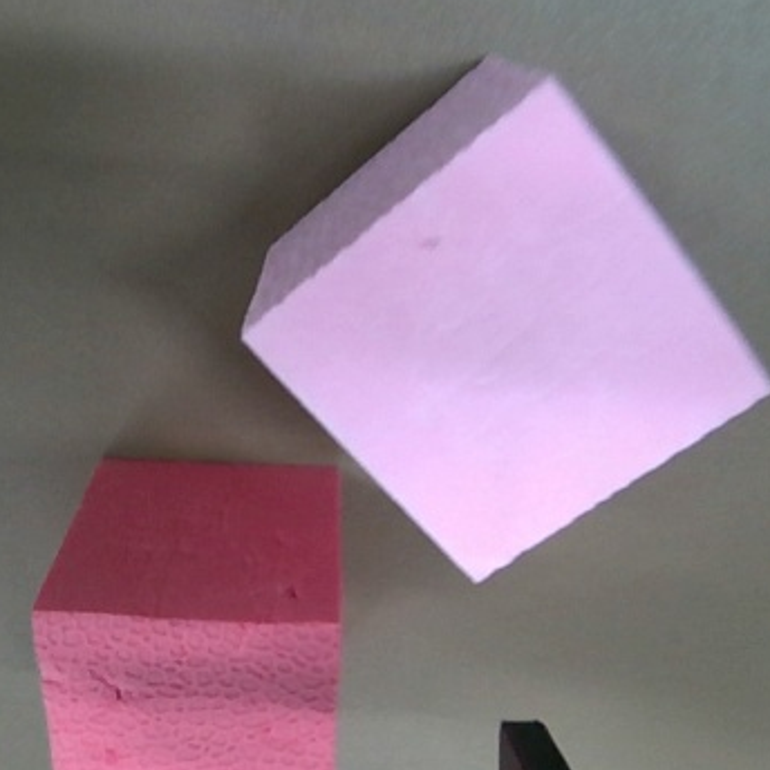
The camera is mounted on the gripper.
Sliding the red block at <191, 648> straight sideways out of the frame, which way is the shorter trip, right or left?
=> left
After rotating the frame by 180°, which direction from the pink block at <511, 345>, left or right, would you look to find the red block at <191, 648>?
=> right
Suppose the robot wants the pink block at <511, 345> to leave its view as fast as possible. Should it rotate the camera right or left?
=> left
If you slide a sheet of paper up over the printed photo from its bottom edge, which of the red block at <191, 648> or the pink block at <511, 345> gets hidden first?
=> the red block
